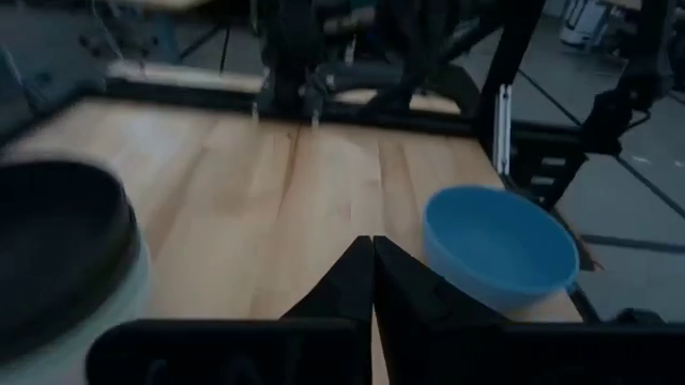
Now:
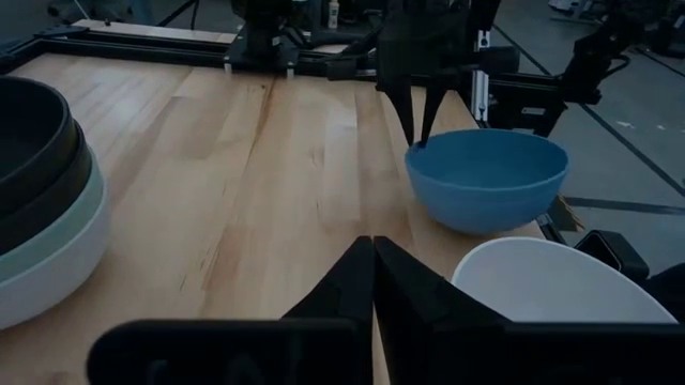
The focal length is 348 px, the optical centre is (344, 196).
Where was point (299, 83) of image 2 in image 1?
[324, 132]
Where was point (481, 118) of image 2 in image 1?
[503, 171]
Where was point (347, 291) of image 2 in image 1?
on the gripper
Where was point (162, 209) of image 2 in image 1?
[194, 269]
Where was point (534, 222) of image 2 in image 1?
[563, 294]
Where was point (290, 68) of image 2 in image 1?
[315, 118]
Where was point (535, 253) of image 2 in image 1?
hidden
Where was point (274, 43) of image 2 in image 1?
[300, 92]
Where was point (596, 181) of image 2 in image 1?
[614, 218]
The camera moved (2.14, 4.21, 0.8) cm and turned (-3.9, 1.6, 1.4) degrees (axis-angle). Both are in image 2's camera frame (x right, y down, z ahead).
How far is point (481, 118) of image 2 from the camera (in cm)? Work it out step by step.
Match in image 1: (503, 171)
Lens distortion: small
Corrected for the turn = (503, 171) rotated by (3.9, -1.6, -1.4) degrees = (492, 144)
Disparity in y = 144 - 118 = 26 px
Pixels from centre = 144 - 196 = -52 px
Depth = (focal length * move down - pixels from centre * move ahead) / disparity = (348 * 4.21 - (-52) * 0.8) / 26 = (1465.08 - (-41.6)) / 26 = 1506.68 / 26 = 57.9 cm
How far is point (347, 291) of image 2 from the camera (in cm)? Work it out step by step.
Match in image 1: it moves with the camera, so can't triangulate
Estimated depth: about 6.9 cm
